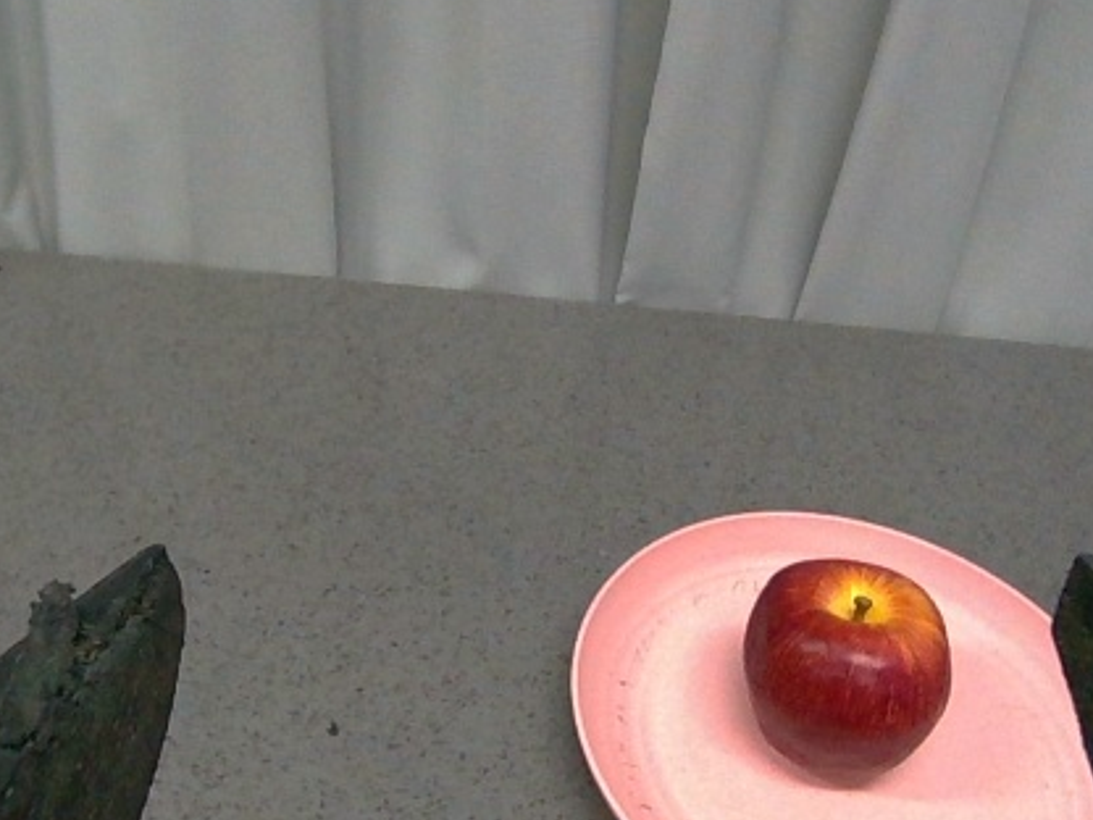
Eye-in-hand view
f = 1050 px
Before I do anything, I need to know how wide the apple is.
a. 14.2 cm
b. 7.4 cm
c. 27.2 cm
b. 7.4 cm
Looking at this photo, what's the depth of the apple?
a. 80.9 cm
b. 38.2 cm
b. 38.2 cm
